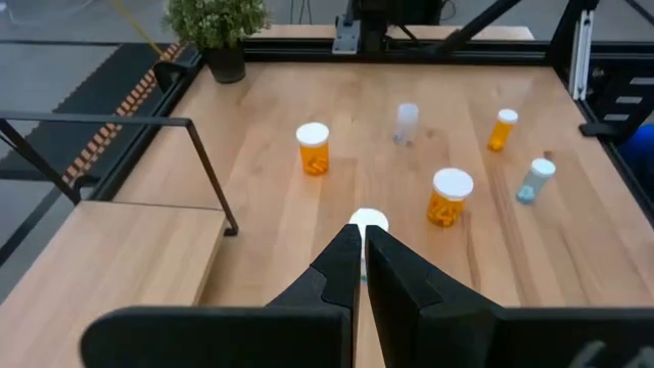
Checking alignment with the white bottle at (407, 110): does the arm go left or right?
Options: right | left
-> right
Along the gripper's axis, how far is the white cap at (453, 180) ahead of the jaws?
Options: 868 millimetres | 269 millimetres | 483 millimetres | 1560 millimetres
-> 269 millimetres
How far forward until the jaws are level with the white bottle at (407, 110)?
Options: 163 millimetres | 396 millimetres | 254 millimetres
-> 396 millimetres
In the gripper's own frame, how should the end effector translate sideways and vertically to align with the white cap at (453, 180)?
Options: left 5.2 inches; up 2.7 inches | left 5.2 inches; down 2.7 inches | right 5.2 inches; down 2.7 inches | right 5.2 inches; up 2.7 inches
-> right 5.2 inches; down 2.7 inches
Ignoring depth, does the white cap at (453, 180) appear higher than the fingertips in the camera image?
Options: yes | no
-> yes
